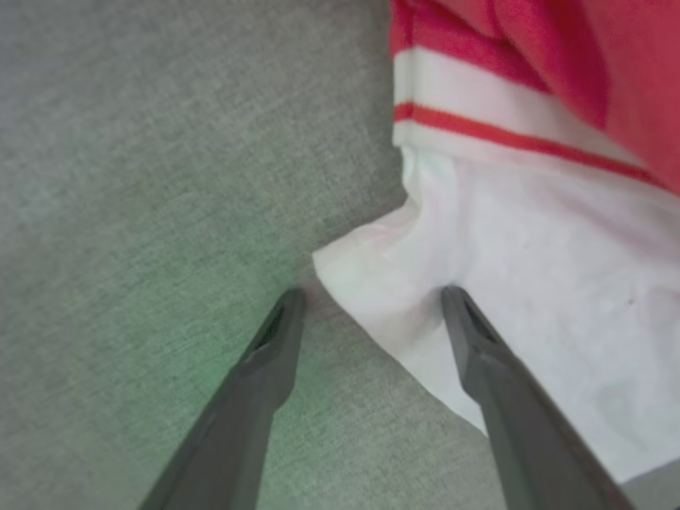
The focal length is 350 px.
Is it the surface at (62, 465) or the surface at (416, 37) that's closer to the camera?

the surface at (416, 37)

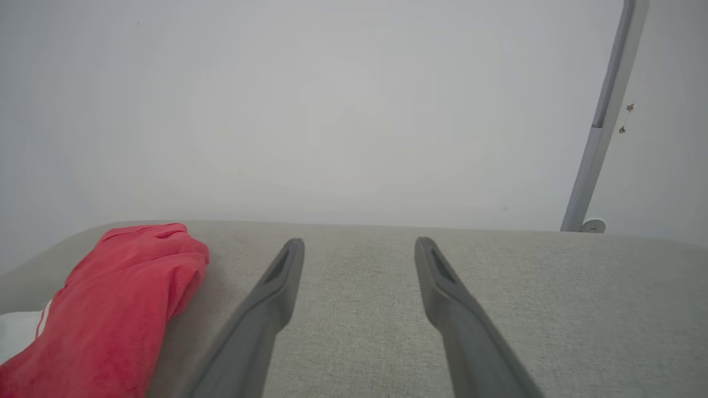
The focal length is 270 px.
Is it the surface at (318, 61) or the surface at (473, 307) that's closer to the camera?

the surface at (473, 307)

